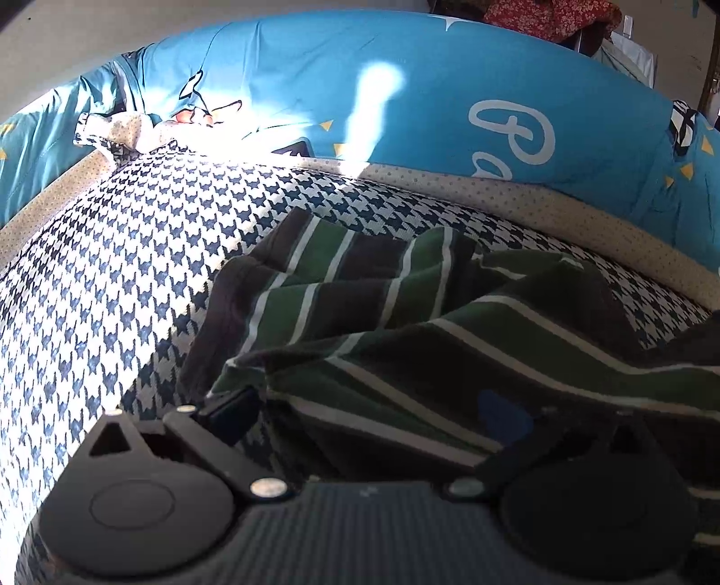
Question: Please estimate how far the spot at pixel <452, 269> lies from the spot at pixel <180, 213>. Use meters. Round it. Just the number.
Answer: 0.25

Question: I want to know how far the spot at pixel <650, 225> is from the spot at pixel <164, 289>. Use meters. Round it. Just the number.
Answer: 0.44

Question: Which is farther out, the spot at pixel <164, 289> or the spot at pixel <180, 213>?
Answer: spot at pixel <180, 213>

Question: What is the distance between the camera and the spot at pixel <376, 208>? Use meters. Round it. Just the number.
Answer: 0.28

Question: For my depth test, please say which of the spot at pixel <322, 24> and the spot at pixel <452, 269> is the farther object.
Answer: spot at pixel <322, 24>

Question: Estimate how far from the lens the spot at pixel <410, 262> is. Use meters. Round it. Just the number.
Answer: 0.23

